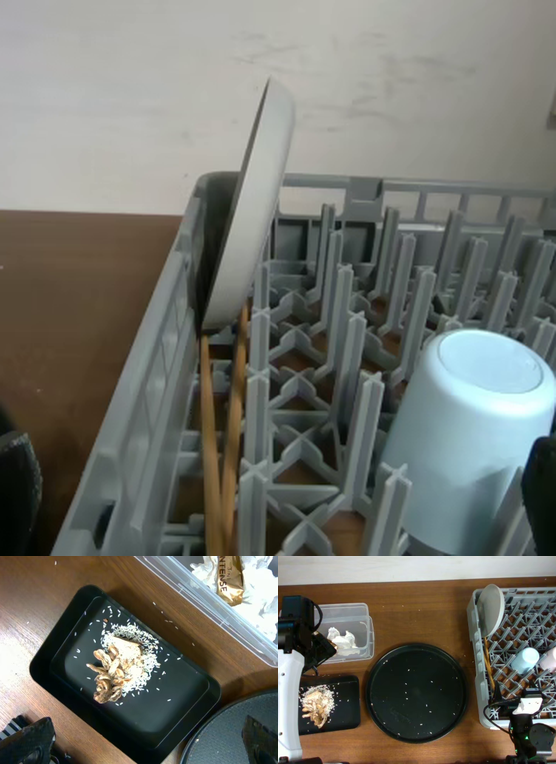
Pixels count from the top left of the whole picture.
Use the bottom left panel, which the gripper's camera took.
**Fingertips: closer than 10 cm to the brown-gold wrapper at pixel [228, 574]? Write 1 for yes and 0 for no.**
0

